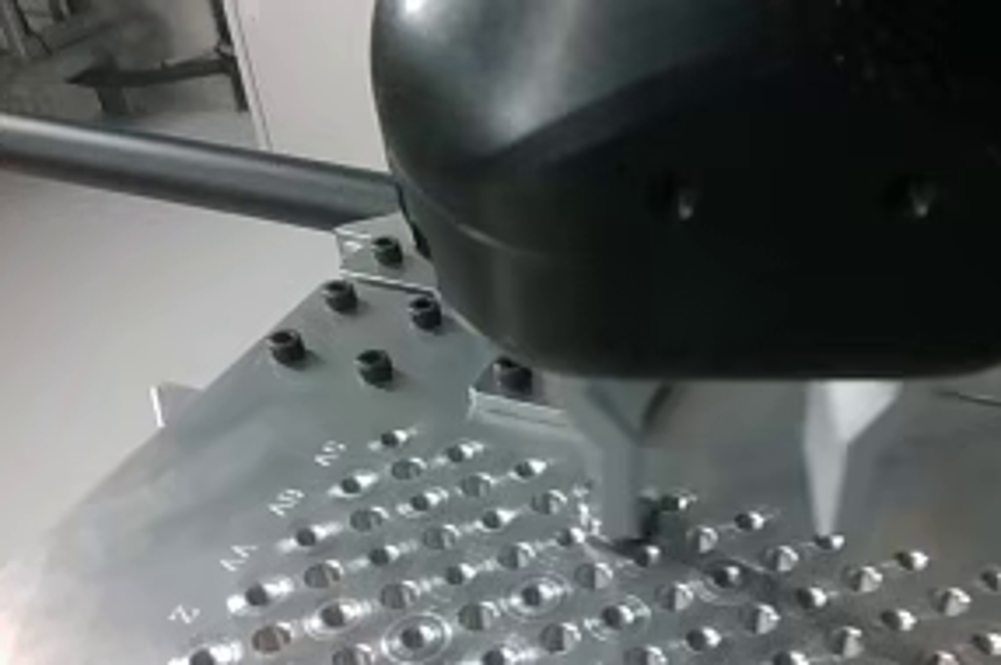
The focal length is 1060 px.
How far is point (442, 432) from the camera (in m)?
0.293
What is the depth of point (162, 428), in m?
0.296
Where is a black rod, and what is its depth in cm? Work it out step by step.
Pixel: (243, 183)
Endpoints: (139, 194), (149, 139)
Span in pixels = √((149 − 139)² + (194 − 139)²) = 56 px
Real span ≈ 2.5 cm
Distance from the camera = focal length × real span / span in pixels = 1060 × 2.5 / 56 = 47.3 cm
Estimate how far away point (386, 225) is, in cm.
37.5
